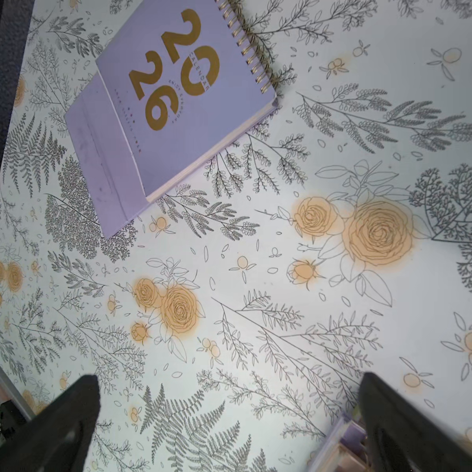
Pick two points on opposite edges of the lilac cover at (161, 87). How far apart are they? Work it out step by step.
True span ≈ 13.5 cm
Edge pixels: (118, 116), (235, 39)
Apparent span = √((235 − 118)² + (116 − 39)²) = 140 px
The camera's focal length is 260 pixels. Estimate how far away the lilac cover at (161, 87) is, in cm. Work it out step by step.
Distance = focal length × true span / apparent span = 260 × 13.5 / 140 = 25.1 cm
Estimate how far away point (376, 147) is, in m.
0.174
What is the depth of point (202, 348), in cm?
23.5
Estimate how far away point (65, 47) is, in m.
0.312
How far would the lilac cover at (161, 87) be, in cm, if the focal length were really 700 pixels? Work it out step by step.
Distance = focal length × true span / apparent span = 700 × 13.5 / 140 = 67.5 cm
